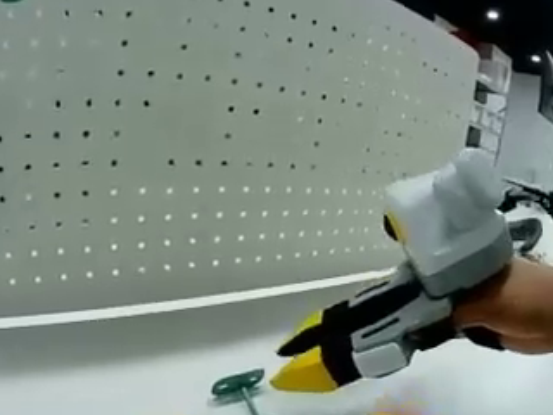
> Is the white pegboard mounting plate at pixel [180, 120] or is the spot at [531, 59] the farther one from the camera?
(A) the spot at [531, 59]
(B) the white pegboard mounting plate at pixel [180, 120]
A
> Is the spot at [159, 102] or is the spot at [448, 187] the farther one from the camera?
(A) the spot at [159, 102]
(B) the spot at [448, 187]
A
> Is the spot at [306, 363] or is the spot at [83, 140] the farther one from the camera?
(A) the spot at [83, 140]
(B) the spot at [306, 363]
A
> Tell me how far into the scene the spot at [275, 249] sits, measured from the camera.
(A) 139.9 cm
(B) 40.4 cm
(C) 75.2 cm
B
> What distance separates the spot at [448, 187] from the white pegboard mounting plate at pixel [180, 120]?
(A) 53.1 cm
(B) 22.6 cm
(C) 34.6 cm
B
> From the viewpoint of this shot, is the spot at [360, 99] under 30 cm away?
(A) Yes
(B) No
B
